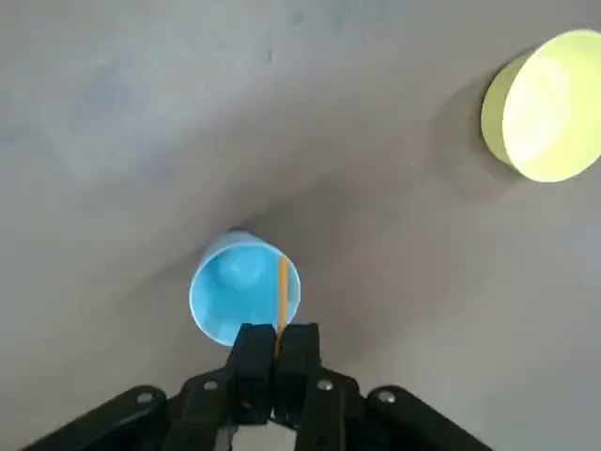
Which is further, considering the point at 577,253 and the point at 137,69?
the point at 577,253

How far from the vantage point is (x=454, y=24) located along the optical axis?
30.2cm

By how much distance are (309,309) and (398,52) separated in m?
0.25

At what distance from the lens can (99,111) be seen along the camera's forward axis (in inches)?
10.57

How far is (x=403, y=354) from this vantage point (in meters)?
0.40

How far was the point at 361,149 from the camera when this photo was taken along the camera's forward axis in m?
0.32

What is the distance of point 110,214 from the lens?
29.3 centimetres

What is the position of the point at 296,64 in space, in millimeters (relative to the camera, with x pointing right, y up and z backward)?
(-6, 131, -287)

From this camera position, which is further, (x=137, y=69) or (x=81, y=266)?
(x=81, y=266)

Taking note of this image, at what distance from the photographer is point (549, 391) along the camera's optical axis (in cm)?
47.6

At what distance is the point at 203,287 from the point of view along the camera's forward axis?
29.5 cm

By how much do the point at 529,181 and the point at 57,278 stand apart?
448 mm

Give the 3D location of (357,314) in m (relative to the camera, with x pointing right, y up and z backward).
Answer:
(0.055, -0.087, -0.373)

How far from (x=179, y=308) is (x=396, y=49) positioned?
0.964 feet

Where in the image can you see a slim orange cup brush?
(284,287)

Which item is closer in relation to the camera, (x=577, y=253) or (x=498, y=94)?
(x=498, y=94)

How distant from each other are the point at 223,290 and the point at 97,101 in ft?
0.58

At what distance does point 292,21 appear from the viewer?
10.88 inches
